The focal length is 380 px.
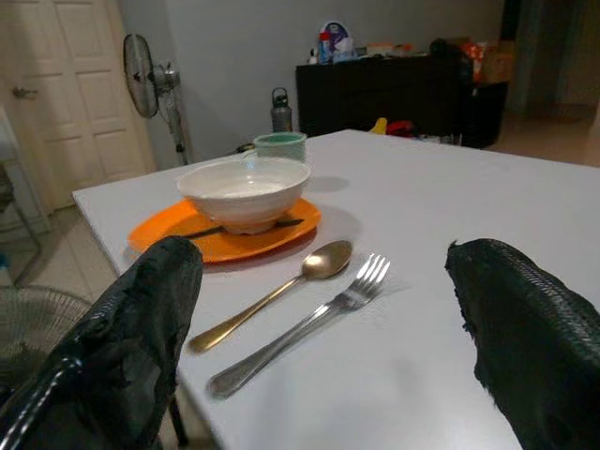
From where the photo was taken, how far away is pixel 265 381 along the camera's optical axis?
0.264 metres

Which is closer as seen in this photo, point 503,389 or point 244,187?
point 503,389

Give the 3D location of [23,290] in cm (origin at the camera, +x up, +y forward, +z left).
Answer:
(-14.4, 79.6, 58.0)

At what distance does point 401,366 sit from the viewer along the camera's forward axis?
26.8 centimetres

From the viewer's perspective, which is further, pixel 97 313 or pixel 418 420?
pixel 418 420

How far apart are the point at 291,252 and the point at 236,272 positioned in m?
0.067

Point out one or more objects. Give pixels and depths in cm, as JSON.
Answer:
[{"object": "orange plate", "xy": [226, 242], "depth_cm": 44.8}]

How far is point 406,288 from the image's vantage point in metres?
0.348

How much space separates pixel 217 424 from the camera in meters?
0.236

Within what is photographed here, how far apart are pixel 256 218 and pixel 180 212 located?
0.148m

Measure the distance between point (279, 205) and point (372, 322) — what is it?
0.564 ft

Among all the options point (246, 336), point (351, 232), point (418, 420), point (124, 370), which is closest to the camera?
point (124, 370)

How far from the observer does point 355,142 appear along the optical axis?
0.914m

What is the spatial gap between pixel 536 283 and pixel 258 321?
0.886 feet

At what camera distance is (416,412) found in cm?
23.4

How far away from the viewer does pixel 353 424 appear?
23.0 centimetres

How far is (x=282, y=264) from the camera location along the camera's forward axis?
1.315ft

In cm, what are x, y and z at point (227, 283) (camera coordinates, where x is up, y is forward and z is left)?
(-6.1, 37.6, 7.2)
